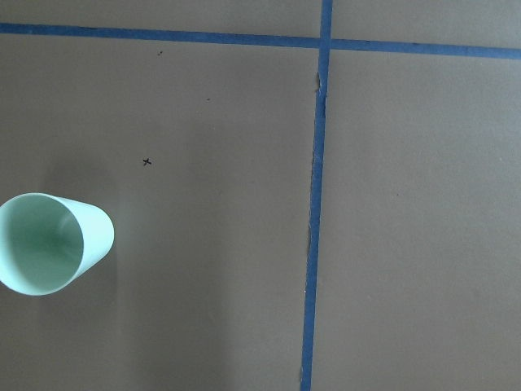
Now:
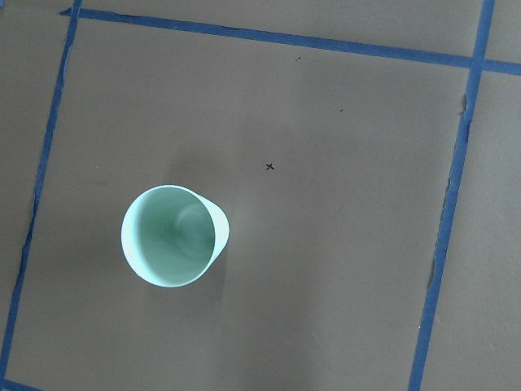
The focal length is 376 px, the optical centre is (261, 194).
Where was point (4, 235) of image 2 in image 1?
out of view
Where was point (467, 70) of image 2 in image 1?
[317, 50]
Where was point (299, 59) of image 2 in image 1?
[160, 53]
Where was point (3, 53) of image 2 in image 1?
out of view
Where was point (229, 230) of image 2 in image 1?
[114, 229]
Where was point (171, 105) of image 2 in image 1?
[37, 112]
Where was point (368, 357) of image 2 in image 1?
[263, 327]
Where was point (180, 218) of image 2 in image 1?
[62, 225]
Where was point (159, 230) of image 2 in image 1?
[37, 240]
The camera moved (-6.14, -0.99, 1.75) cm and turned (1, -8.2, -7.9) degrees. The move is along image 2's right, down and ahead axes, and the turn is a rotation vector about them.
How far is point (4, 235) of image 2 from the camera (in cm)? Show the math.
In image 1: out of view, so can't triangulate
Depth by eye ≈ 39.6 cm
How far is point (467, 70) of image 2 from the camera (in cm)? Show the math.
In image 1: (317, 50)
Lens distortion: small
Without the rotation = (317, 50) rotated by (-1, 8.2, 7.9) degrees = (393, 65)
Disparity in x = 393 - 467 = -74 px
Pixels from centre = 393 - 261 = 132 px
Depth = (focal length × move right - pixels from centre × move ahead) / disparity = (376 × (-6.14) - 132 × 1.75) / (-74) = (-2308.64 - 231) / (-74) = -2539.64 / (-74) = 34.3 cm
